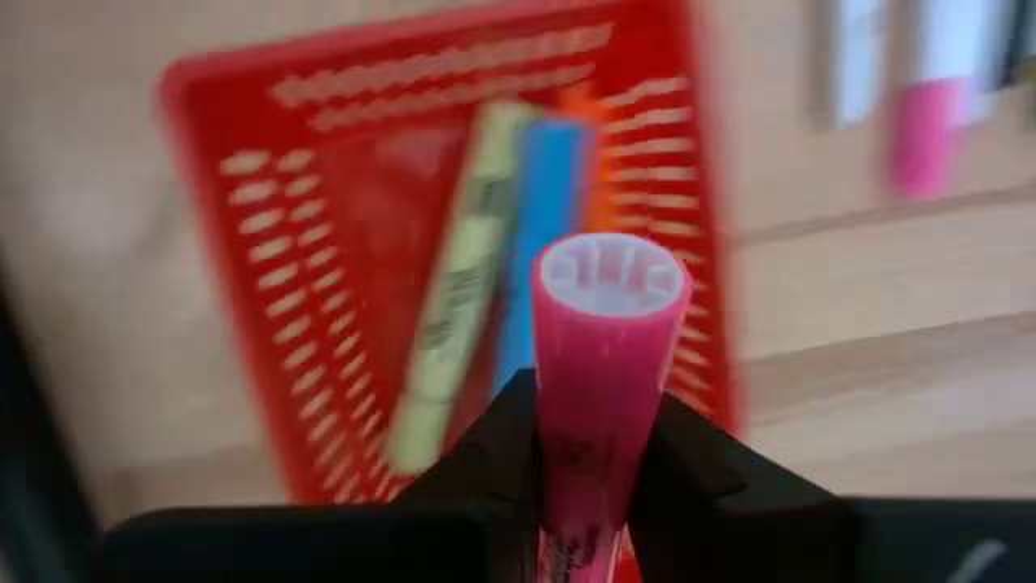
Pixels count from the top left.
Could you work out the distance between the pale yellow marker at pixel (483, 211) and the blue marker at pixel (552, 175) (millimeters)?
approx. 25 mm
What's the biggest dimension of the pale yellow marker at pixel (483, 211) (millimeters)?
approx. 133 mm
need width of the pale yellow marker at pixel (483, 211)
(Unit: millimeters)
approx. 21 mm
